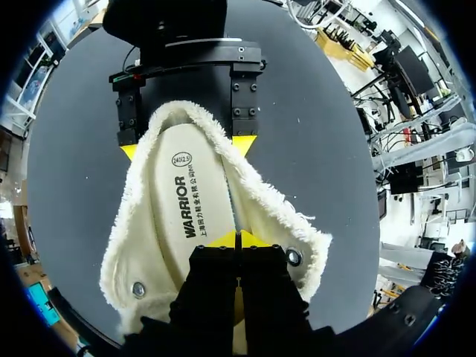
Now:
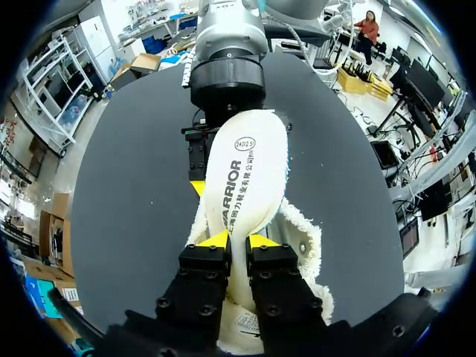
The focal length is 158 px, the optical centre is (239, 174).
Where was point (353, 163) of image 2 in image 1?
[337, 126]
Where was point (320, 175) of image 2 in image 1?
[297, 136]
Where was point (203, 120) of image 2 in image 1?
[138, 62]
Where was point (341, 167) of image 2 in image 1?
[322, 129]
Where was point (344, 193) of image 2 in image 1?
[325, 162]
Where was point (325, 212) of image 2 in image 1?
[302, 184]
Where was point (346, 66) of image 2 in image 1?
[328, 30]
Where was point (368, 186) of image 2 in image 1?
[352, 156]
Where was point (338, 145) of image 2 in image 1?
[320, 102]
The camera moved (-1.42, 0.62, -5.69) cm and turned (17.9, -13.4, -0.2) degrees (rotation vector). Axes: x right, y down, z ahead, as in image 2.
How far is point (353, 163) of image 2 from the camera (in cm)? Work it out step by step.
Same point in image 1: (337, 126)
Lens distortion: too large to triangulate
Estimated depth ≈ 22.0 cm
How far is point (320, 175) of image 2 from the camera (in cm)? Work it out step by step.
Same point in image 1: (297, 136)
Lens distortion: too large to triangulate
Estimated depth ≈ 21.3 cm
